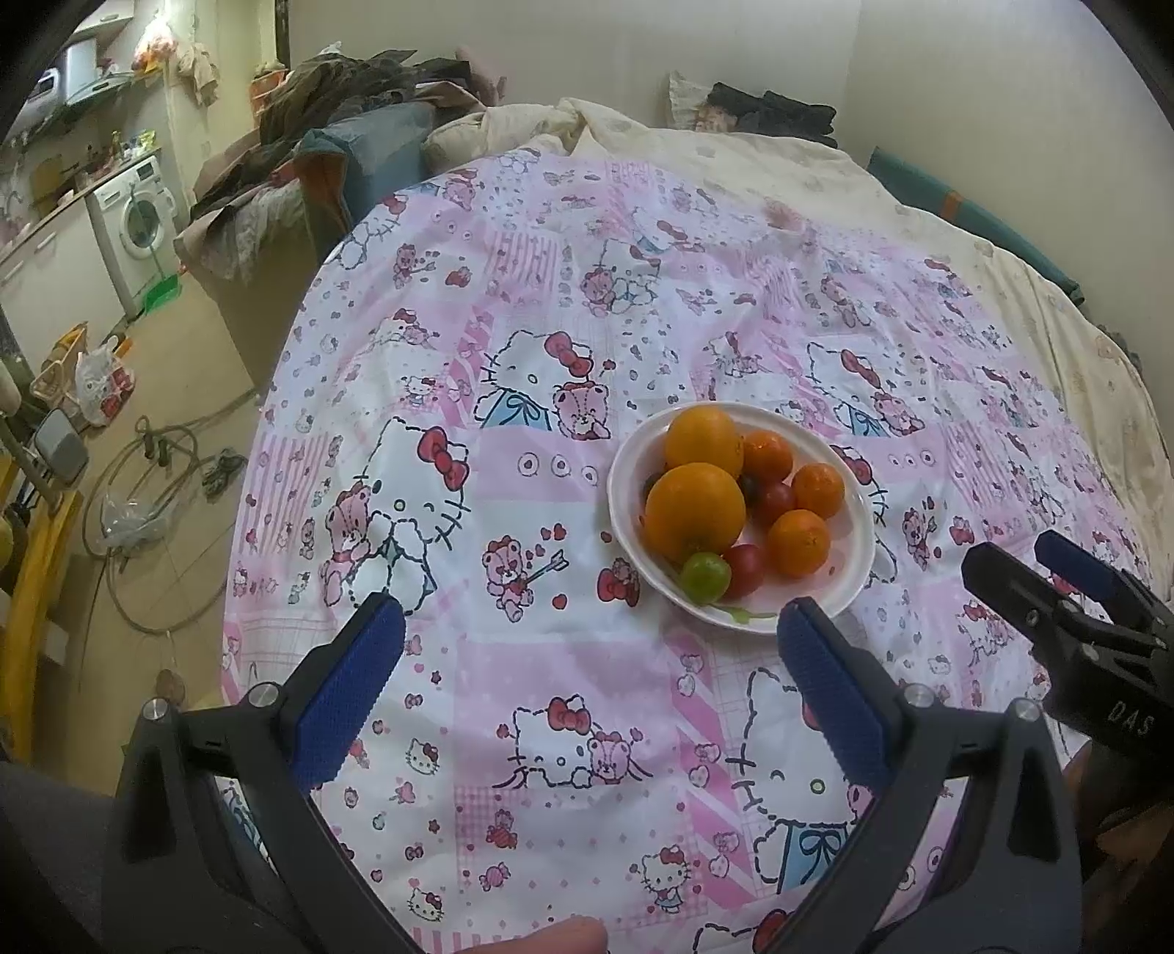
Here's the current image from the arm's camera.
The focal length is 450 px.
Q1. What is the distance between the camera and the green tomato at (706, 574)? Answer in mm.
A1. 243

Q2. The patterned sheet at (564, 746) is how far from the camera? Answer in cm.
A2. 20.0

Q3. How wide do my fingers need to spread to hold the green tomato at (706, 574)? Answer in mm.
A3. 29

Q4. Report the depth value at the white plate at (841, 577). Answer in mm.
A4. 267

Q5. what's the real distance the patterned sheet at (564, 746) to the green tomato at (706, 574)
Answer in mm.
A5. 122

